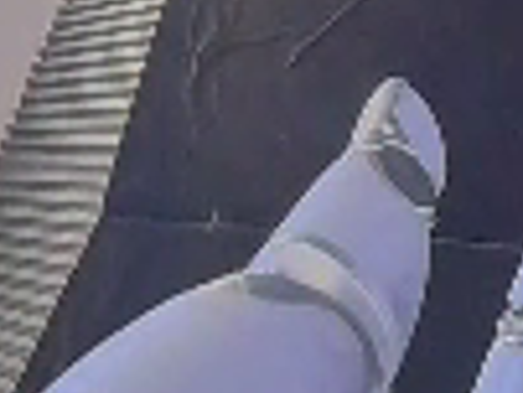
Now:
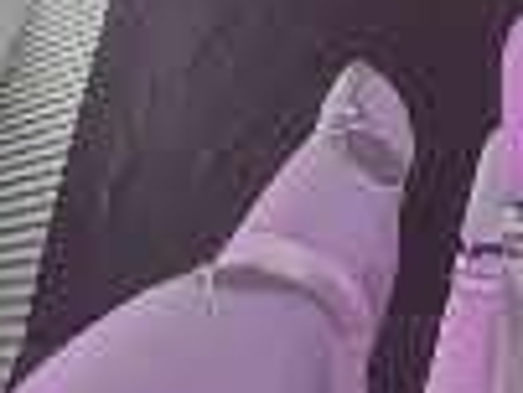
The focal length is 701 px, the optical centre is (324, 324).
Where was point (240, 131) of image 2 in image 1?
[336, 20]
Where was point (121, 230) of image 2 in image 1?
[206, 112]
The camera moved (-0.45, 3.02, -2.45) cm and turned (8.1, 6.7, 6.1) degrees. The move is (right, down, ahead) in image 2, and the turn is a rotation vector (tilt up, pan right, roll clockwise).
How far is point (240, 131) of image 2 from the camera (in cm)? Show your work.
In image 1: (336, 20)
Lens distortion: too large to triangulate
Estimated depth ≈ 113.5 cm
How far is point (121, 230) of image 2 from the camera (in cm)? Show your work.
In image 1: (206, 112)
Lens distortion: too large to triangulate
Estimated depth ≈ 120.9 cm
